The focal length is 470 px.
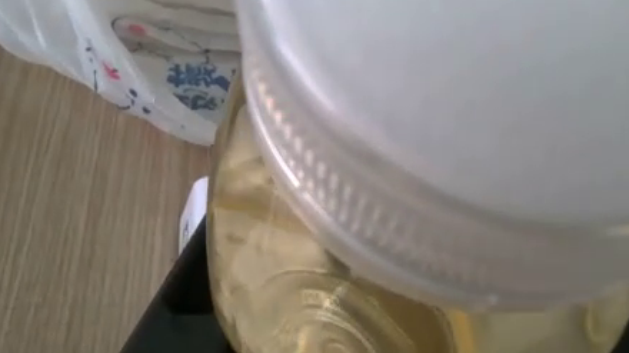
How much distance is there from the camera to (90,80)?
0.32 meters

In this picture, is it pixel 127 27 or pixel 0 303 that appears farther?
pixel 127 27

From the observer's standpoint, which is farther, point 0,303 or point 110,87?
point 110,87

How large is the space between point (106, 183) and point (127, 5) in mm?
152

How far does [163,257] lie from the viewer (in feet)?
0.96

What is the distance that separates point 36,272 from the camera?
0.861ft

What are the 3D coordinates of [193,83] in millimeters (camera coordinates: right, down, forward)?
(-95, -73, 377)

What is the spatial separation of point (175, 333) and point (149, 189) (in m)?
0.25

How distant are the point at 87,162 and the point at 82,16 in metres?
0.09

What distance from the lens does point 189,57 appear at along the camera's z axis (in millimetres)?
387

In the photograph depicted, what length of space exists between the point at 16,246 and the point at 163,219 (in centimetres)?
8.1

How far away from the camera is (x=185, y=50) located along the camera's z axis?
1.280 ft

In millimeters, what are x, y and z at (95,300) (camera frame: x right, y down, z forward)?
(-123, 70, 264)

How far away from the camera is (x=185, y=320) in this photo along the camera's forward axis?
83mm

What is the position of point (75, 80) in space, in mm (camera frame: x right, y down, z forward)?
(-170, -68, 341)

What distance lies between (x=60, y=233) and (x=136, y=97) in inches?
3.76

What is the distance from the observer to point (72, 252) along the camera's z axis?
10.83 inches

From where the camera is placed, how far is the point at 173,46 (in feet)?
1.27

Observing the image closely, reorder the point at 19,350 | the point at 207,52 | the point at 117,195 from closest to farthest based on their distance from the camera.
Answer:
1. the point at 19,350
2. the point at 117,195
3. the point at 207,52

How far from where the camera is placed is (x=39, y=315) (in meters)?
0.25

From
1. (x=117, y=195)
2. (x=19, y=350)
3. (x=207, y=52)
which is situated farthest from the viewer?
(x=207, y=52)

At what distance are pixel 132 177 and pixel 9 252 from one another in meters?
0.08

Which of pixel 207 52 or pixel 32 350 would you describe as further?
pixel 207 52
